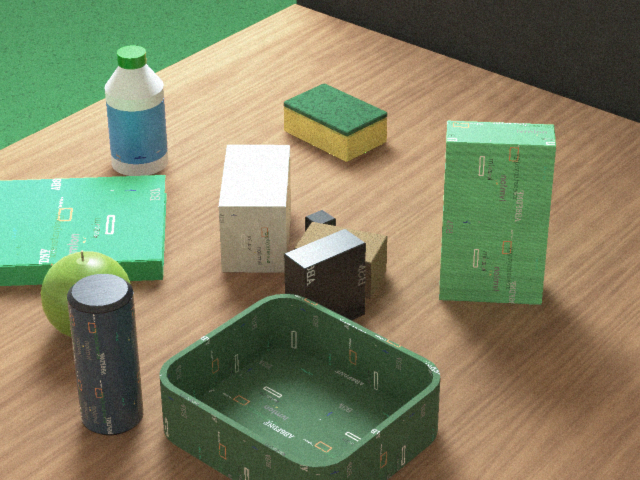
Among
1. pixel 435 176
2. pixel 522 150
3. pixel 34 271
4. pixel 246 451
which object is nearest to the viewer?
pixel 246 451

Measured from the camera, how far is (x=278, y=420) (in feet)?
4.25

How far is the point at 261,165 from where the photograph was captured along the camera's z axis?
1.51 meters

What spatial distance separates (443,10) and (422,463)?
30.73 inches

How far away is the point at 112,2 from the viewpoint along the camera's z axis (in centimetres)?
357.4

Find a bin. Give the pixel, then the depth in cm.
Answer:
(299, 396), 132.2 cm

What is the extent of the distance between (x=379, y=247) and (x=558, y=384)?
22.2 cm

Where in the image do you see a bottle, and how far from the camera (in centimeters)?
(136, 115), 160.2 centimeters

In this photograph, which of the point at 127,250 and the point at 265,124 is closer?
the point at 127,250

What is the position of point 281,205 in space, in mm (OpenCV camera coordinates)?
(-36, -33, 1447)

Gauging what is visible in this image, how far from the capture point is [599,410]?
1.31 m

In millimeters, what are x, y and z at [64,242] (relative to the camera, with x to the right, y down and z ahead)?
(-250, 2, 1491)

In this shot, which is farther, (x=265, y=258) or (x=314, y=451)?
(x=265, y=258)

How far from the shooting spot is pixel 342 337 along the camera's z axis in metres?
1.33

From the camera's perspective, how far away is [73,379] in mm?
1348

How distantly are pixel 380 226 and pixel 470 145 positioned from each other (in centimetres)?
22.7

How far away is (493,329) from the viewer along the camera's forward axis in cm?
140.8

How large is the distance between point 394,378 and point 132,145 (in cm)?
46.5

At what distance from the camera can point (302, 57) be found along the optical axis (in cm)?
188.2
